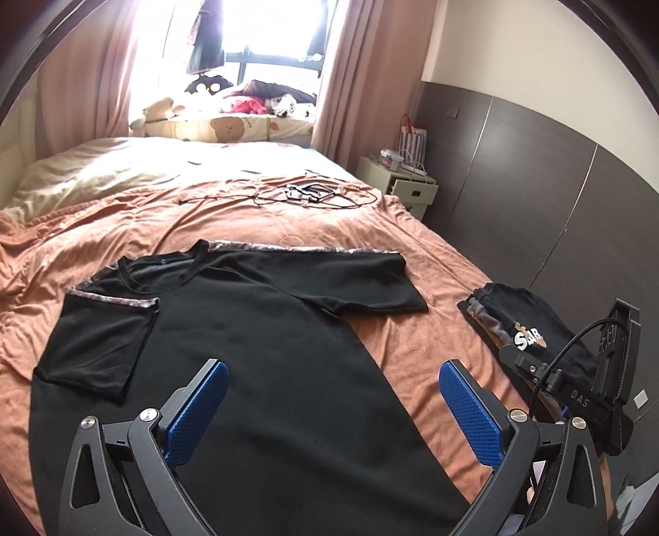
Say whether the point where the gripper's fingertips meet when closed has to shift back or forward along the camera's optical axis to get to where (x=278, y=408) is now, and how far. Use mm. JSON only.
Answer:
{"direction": "forward", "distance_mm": 141}

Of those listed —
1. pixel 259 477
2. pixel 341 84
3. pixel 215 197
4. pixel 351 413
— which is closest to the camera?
pixel 259 477

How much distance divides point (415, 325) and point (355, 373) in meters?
0.160

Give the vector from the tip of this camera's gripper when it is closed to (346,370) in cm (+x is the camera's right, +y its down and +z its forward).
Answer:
(2.0, 8.1, 20.0)

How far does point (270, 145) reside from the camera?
1223mm

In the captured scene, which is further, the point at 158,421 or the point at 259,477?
the point at 259,477

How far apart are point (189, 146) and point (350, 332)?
1.180 meters

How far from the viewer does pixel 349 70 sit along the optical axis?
1.088 metres

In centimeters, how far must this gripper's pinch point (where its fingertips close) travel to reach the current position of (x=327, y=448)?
18.3

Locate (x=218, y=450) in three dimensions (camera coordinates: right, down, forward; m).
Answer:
(-0.124, 0.181, 0.213)

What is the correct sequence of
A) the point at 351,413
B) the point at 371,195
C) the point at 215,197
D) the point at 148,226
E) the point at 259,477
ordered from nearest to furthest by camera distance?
the point at 259,477, the point at 351,413, the point at 148,226, the point at 215,197, the point at 371,195

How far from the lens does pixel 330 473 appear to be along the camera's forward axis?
0.706 ft

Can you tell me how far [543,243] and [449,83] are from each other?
4.077ft

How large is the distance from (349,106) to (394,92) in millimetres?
376

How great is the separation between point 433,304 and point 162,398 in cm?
49.3

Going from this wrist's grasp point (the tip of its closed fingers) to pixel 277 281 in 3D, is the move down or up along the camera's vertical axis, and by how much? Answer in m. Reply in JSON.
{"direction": "up", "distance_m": 0.041}

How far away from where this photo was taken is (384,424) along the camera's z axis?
0.274m

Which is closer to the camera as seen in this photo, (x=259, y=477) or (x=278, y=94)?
(x=259, y=477)

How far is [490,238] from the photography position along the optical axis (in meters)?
1.287

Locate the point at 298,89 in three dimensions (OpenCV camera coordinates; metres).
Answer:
(-0.230, -1.354, 1.360)

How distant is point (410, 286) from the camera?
1.671 feet

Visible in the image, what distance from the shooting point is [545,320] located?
0.411m

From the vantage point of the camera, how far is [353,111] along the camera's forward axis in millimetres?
1293

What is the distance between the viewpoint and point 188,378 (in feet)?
0.909

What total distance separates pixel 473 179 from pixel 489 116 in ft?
1.451

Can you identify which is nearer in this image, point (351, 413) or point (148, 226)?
point (351, 413)

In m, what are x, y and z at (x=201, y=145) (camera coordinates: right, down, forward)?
(-0.671, -0.720, 1.033)
